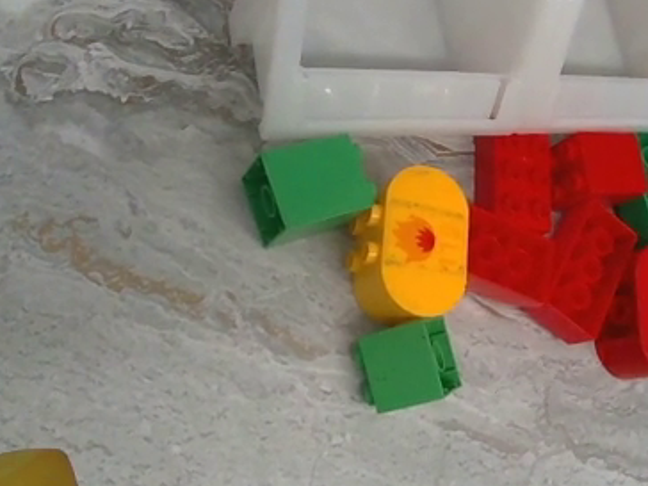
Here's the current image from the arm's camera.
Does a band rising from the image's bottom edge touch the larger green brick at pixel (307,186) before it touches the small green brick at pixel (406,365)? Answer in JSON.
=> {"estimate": "no"}
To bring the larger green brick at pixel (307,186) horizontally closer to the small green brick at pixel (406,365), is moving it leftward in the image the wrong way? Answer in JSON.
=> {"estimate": "yes"}
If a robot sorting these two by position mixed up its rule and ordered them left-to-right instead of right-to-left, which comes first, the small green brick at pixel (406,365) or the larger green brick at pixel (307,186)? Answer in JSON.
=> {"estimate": "the larger green brick"}
